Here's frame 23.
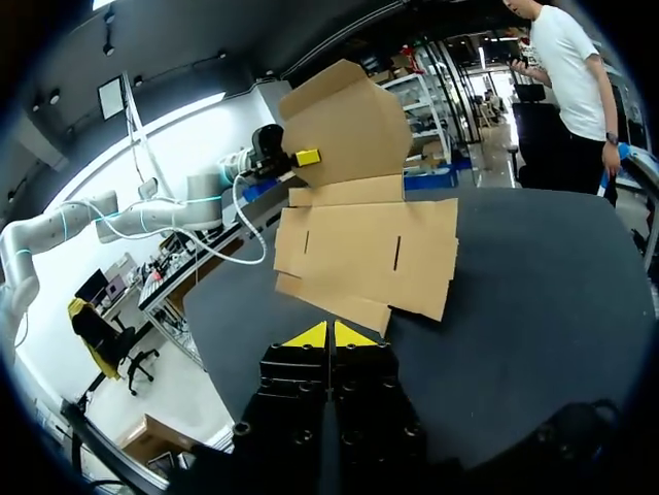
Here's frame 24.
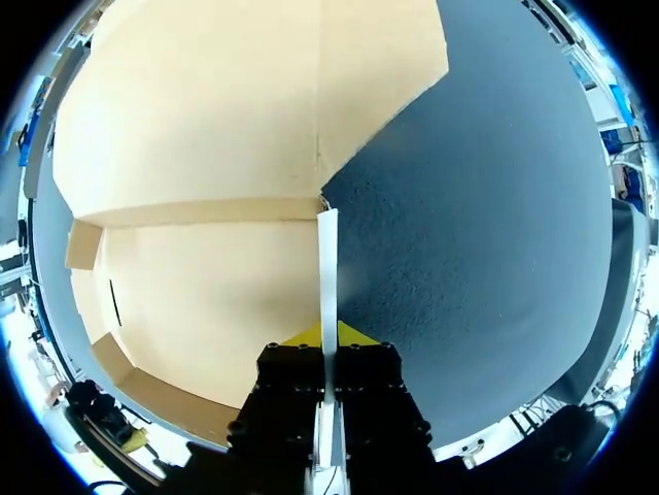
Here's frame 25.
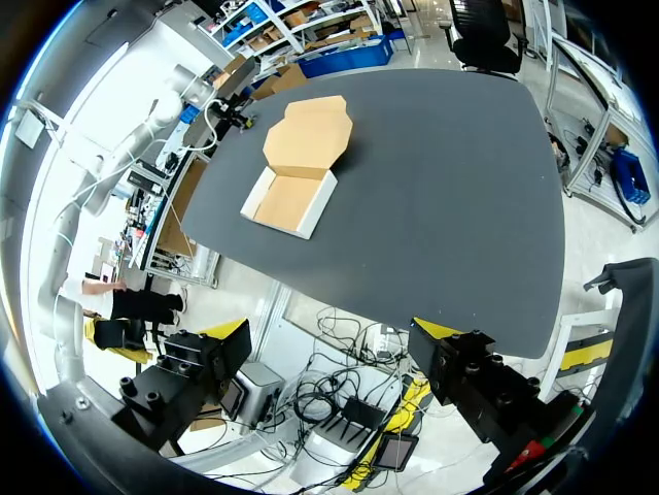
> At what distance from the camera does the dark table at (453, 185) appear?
0.33 metres, roughly.
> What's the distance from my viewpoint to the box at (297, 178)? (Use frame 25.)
0.50 metres.
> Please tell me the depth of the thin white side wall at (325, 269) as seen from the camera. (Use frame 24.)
About 0.07 metres from the camera.
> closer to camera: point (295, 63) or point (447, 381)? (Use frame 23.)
It's point (447, 381).
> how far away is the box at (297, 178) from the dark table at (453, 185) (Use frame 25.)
Roughly 0.35 metres.
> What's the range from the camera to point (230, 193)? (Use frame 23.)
Maybe 2.77 metres.
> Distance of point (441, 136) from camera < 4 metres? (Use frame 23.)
Yes.
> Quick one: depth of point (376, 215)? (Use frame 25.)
The camera is 0.38 metres from point (376, 215).
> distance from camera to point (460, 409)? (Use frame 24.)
Roughly 0.12 metres from the viewpoint.
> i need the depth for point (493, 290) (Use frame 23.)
It's roughly 0.23 metres from the lens.
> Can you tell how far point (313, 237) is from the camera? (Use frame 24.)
Depth: 0.10 metres.
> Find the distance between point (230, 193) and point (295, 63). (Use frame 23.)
Roughly 2.70 metres.
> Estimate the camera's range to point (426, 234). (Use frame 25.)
Roughly 0.33 metres.
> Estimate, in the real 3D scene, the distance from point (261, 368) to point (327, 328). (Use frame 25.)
It comes to 0.47 metres.
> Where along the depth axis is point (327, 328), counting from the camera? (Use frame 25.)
It's about 1.12 metres away.
